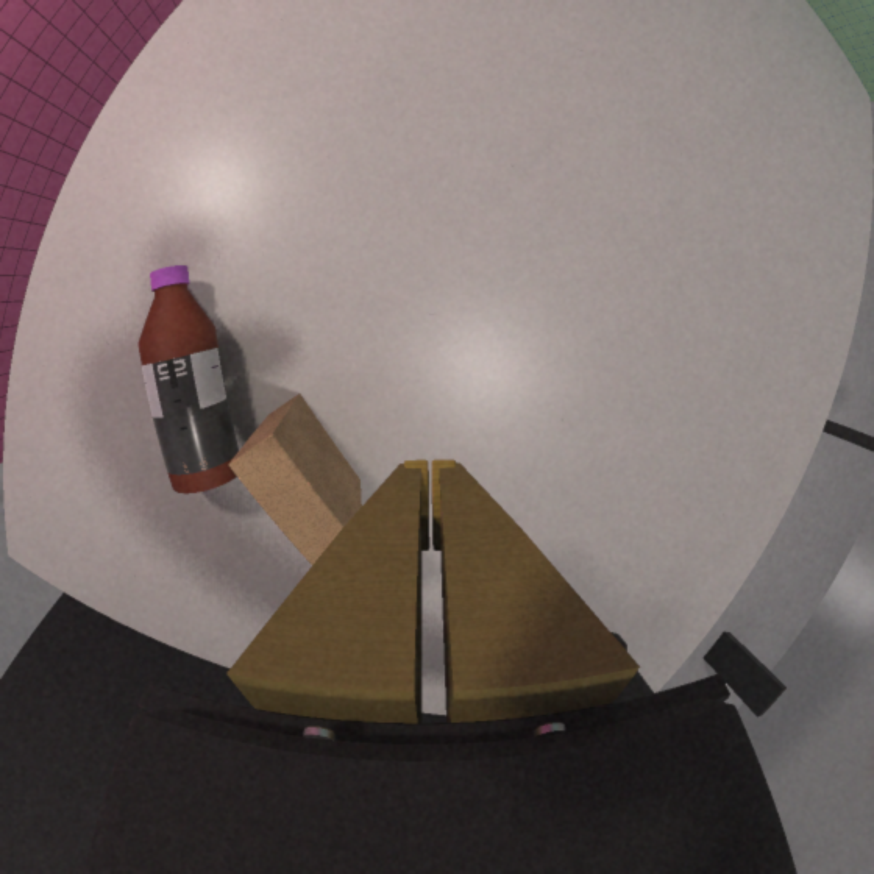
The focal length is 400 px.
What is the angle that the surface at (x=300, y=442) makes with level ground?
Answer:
Roughly 90°
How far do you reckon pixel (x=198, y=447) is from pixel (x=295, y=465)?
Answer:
Roughly 9.7 cm
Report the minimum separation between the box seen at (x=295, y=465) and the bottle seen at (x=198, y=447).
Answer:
Roughly 2.3 cm
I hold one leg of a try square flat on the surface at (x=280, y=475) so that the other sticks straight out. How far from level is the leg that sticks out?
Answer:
Roughly 90°
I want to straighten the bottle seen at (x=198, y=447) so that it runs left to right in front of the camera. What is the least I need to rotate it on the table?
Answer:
Roughly 85°
